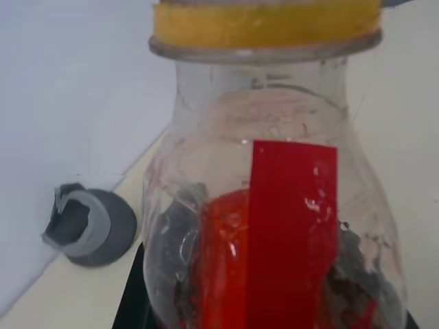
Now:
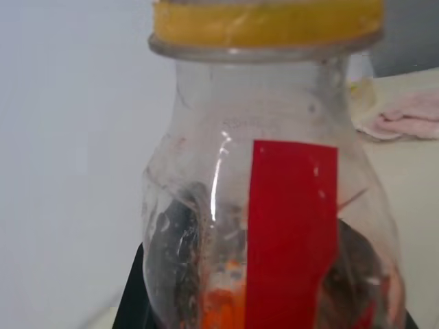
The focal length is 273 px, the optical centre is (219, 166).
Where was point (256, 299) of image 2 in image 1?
on the gripper
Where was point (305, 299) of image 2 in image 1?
on the gripper
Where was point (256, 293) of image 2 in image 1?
on the gripper
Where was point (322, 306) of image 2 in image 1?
on the gripper
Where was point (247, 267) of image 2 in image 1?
on the gripper
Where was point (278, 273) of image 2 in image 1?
on the gripper
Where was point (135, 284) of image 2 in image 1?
on the gripper
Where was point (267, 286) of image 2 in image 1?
on the gripper
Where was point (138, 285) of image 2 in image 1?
on the gripper
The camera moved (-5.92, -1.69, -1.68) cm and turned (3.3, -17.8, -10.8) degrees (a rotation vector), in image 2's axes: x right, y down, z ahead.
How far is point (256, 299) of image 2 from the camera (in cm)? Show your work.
Same point in image 1: it moves with the camera, so can't triangulate
Estimated depth ≈ 5.2 cm
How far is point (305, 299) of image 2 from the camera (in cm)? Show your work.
Same point in image 1: it moves with the camera, so can't triangulate
Estimated depth ≈ 5.5 cm
